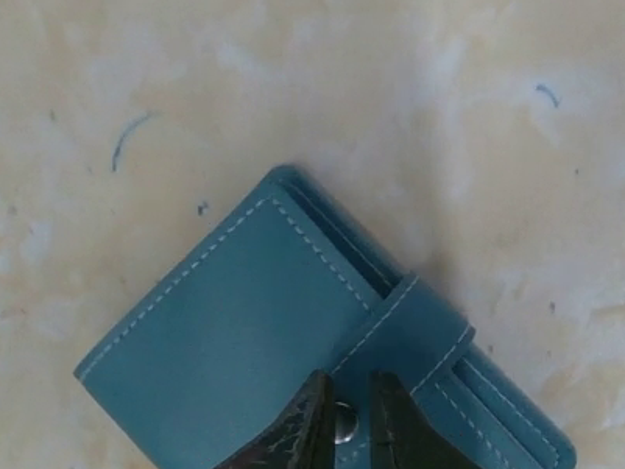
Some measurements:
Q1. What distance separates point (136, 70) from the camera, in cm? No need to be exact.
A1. 18cm

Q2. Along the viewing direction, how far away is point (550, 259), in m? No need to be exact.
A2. 0.16m

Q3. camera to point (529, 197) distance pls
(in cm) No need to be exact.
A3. 16cm

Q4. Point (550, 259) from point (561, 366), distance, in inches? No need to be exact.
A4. 1in

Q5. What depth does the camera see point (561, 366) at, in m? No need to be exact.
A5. 0.16m

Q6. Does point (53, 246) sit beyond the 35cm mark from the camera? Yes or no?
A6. No

